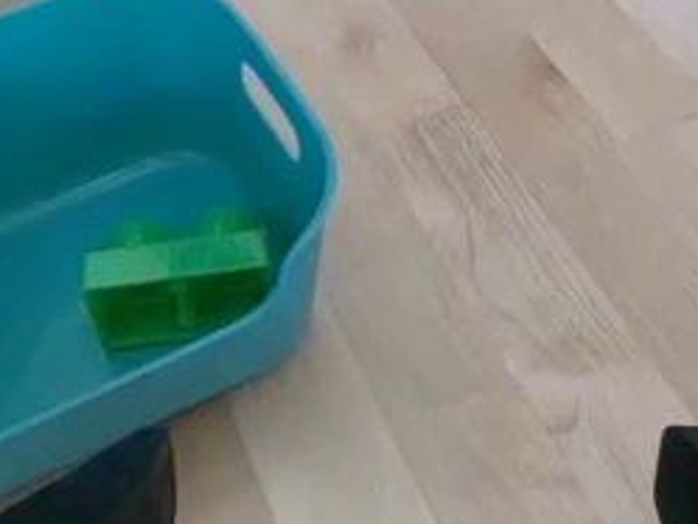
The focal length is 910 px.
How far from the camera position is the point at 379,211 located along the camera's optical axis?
1.180 feet

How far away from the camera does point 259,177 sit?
1.136 ft

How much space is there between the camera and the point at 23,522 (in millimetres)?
76

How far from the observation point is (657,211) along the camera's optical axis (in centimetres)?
35.4

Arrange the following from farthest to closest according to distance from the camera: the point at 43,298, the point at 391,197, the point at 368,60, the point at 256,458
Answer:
the point at 368,60 > the point at 391,197 > the point at 43,298 > the point at 256,458

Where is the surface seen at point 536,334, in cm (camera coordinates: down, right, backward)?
(2.6, 6.6, -32.2)

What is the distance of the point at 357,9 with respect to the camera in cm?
43.7

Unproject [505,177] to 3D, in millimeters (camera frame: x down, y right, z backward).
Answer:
(-33, 62, -368)

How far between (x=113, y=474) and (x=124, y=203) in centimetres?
28.5

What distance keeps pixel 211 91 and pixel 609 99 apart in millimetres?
169

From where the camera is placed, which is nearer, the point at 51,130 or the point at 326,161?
the point at 326,161

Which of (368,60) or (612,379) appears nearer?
(612,379)

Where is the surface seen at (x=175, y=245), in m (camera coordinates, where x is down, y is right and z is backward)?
(-0.005, -0.059, -0.309)

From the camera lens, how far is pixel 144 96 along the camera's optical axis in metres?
0.356

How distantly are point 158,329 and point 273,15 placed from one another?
7.40 inches

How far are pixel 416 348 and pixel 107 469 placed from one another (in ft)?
0.773

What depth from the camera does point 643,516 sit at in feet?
0.918

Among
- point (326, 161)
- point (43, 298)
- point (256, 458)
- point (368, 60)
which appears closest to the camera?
point (326, 161)

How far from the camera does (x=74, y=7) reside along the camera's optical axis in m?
0.325

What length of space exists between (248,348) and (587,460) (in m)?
0.115

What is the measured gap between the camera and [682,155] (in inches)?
14.63

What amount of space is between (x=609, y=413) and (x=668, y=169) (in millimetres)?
116

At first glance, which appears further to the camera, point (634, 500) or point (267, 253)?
point (267, 253)
